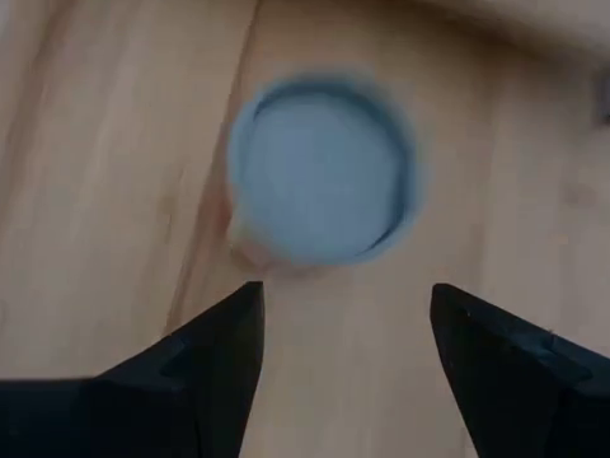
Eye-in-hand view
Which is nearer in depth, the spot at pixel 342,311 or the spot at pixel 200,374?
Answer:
Closer: the spot at pixel 200,374
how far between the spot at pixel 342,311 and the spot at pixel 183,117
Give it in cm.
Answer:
roughly 10.5 cm
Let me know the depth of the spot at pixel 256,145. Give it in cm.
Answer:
I'd say 12.3 cm.
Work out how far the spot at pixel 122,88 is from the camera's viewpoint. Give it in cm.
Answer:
The depth is 16.7 cm.
